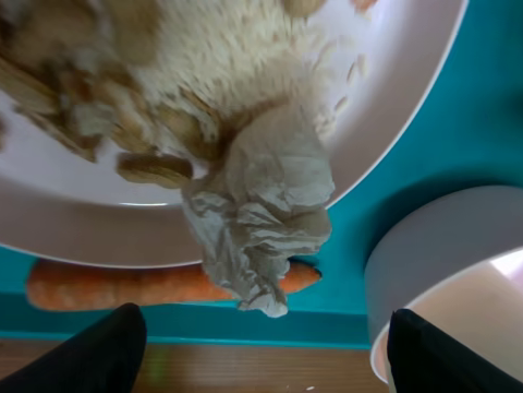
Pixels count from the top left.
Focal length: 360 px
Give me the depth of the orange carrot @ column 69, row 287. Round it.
14 cm

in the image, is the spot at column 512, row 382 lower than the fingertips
Yes

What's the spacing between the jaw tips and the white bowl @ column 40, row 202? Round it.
10 cm

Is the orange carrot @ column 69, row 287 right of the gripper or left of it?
Left

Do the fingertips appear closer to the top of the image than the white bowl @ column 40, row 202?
No

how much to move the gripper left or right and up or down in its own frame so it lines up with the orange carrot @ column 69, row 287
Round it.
Left 8 cm, down 2 cm

